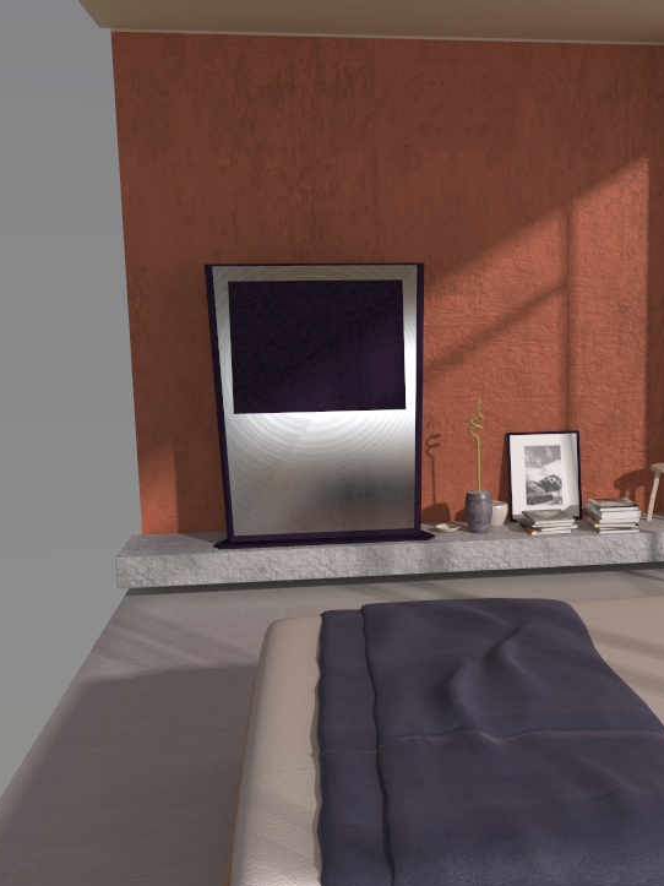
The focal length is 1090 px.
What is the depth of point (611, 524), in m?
6.545
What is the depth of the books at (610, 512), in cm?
656.8
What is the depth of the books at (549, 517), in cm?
653.7
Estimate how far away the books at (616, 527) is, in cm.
658.4
